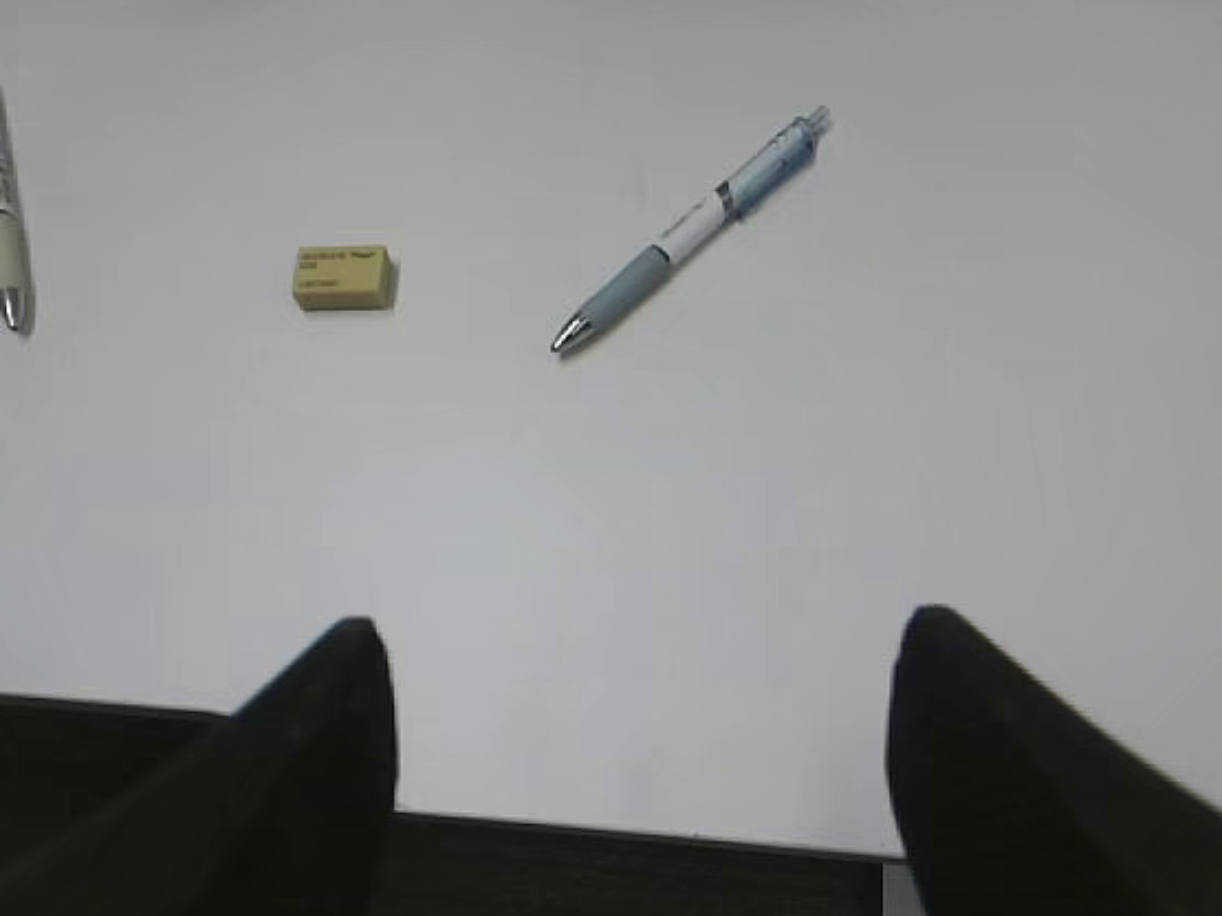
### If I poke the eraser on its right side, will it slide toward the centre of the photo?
No

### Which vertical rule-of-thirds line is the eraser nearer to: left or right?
Left

